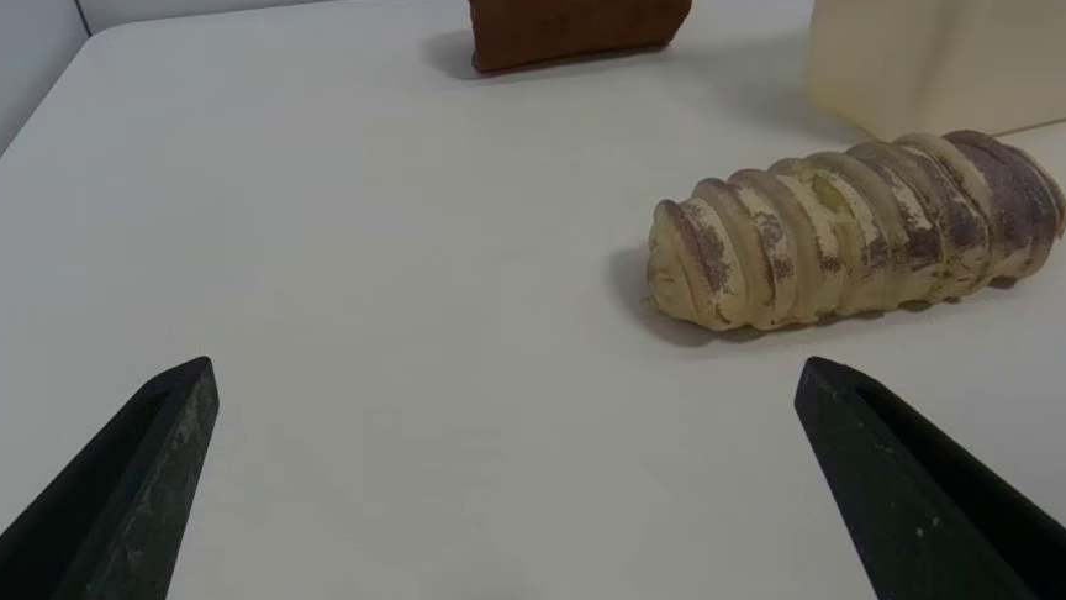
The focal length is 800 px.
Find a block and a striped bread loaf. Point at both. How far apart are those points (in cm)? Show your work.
Block: pixel (574, 5), depth ≈ 44.2 cm
Striped bread loaf: pixel (855, 231), depth ≈ 26.9 cm
Offset in the image plane ≈ 17.5 cm
Depth offset = 44.2 - 26.9 = 17.3 cm
Straight-line distance = √(offset in the image plane² + depth offset²) = √(17.5² + 17.3²) = 24.6 cm
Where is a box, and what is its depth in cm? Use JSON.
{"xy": [979, 35], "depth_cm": 32.4}
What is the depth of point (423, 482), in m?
0.252
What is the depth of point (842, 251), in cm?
26.8
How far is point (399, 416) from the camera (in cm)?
27.5
